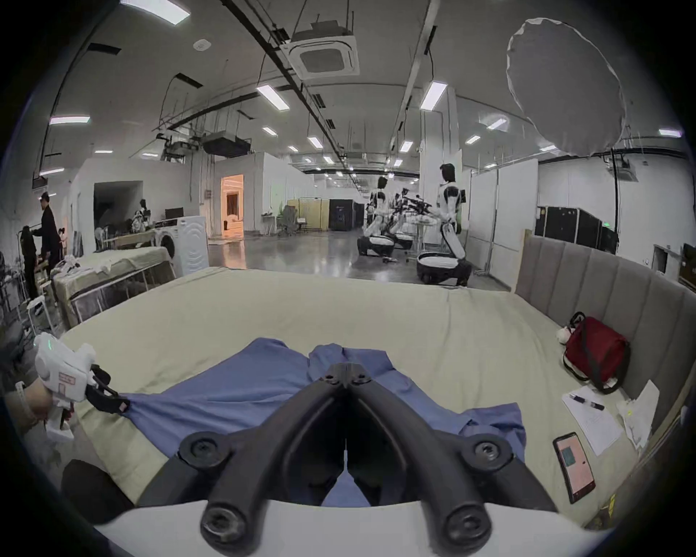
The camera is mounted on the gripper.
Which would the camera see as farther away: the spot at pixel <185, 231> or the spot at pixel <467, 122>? The spot at pixel <467, 122>
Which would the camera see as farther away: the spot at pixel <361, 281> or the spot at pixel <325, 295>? The spot at pixel <361, 281>
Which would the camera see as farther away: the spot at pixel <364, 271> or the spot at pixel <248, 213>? The spot at pixel <248, 213>
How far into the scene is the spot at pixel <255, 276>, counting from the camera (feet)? 3.5 ft
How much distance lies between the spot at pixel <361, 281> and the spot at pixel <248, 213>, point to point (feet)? 22.9 ft
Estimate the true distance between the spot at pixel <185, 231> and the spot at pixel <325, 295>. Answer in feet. 8.0 ft
